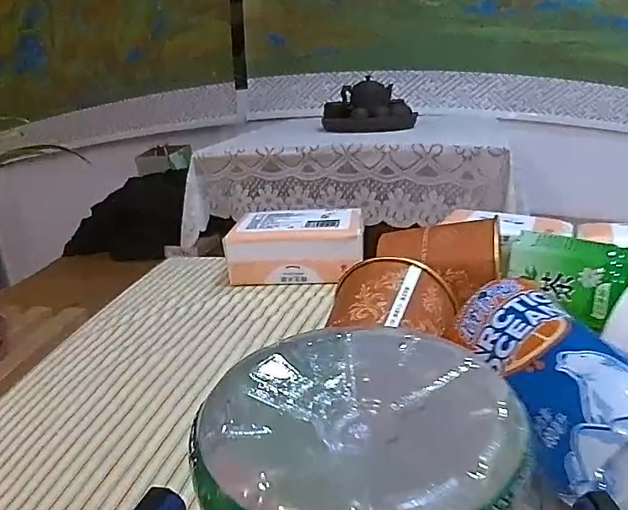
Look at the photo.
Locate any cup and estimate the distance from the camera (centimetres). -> 366,509, 9.0 cm
